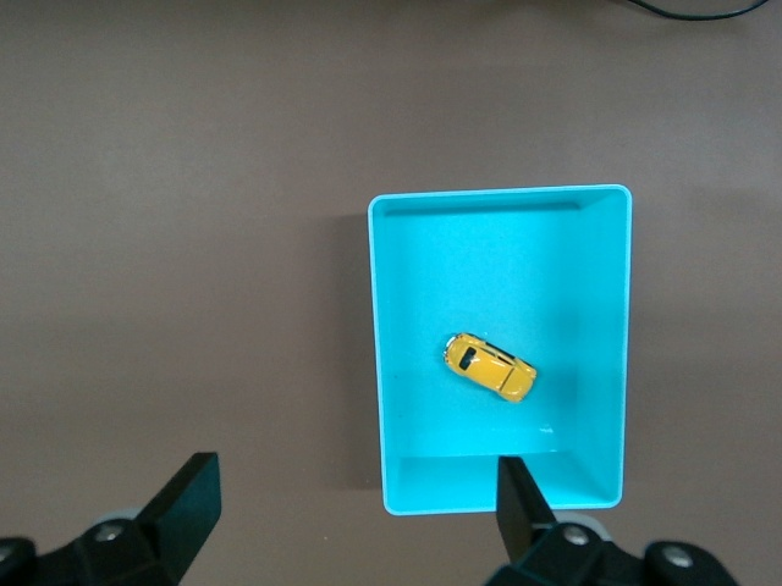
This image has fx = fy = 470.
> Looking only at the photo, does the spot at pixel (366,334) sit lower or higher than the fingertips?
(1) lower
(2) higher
2
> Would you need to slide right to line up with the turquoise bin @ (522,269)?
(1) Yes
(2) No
1
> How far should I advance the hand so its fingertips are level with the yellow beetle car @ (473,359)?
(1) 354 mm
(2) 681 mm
1
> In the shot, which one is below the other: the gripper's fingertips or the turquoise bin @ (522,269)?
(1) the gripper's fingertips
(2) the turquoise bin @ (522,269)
1
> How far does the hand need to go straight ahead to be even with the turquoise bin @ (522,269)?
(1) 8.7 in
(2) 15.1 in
2
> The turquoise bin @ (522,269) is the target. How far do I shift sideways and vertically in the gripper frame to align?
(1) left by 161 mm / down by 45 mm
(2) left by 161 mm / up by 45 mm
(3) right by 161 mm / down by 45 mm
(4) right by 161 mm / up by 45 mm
4
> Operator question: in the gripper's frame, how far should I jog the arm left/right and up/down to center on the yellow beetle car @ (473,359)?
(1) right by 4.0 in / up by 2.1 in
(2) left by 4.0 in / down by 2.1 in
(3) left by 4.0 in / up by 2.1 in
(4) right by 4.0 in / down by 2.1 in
4
